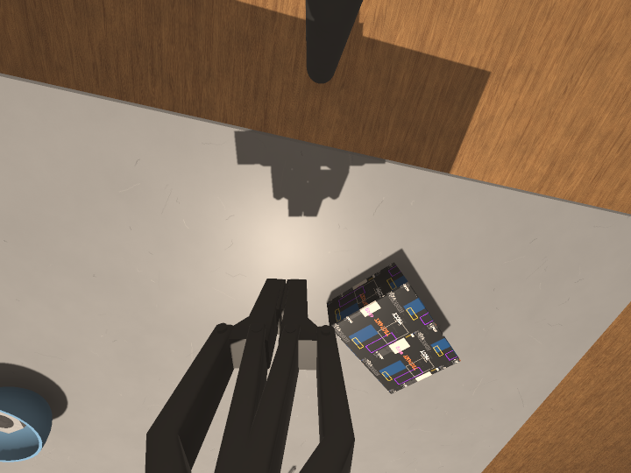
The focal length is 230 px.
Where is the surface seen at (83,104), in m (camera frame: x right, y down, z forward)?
(-0.166, -0.095, 0.165)

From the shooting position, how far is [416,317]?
204 millimetres

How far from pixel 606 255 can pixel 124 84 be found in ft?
3.640

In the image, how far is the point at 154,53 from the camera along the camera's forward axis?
26.80 inches

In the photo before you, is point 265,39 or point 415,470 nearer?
point 415,470

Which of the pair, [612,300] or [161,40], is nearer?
[612,300]

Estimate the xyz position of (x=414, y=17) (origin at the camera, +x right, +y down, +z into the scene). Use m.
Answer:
(0.286, -0.635, 0.669)

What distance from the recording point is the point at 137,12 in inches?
25.37

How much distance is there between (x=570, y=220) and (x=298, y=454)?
1.458 feet

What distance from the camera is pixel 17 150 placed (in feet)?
0.574

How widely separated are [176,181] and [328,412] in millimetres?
193

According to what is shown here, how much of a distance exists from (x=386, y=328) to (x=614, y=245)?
0.239m

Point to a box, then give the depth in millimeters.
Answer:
(390, 330), 209 millimeters

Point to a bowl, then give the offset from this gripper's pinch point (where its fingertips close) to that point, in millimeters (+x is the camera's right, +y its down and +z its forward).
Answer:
(29, 413), offset (-287, 155, 104)

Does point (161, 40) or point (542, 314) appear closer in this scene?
point (542, 314)

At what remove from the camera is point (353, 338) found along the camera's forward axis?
21.1cm

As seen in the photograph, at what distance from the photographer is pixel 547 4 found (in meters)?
0.667

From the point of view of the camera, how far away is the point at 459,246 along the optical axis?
21.8cm

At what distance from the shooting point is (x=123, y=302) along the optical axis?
23.0 centimetres
